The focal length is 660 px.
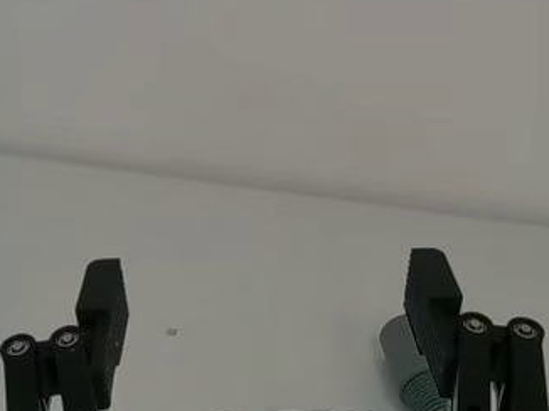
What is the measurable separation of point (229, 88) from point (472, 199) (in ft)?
0.608

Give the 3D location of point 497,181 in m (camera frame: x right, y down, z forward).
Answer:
(0.151, -0.017, 0.455)

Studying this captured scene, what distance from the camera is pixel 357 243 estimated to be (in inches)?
16.86

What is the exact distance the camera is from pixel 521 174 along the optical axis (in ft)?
1.474

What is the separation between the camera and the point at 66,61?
466 mm

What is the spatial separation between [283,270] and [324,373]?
0.269ft

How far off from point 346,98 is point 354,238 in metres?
0.094

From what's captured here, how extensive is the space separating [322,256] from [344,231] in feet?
0.110

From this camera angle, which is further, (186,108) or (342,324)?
(186,108)

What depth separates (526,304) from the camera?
38.7 centimetres

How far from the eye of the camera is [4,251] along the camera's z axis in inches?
15.88

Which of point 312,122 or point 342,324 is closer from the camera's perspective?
point 342,324

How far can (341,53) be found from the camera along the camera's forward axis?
16.90 inches

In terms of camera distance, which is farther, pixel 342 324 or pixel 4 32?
pixel 4 32

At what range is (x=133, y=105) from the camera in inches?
18.83

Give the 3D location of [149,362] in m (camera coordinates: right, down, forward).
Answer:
(-0.063, 0.079, 0.333)

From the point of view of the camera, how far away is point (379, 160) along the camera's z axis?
46.6cm

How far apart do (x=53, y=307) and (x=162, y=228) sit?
9.5cm

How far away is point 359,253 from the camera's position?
419 mm

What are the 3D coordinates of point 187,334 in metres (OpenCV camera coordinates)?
(-0.046, 0.068, 0.351)

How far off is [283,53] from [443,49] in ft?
0.334
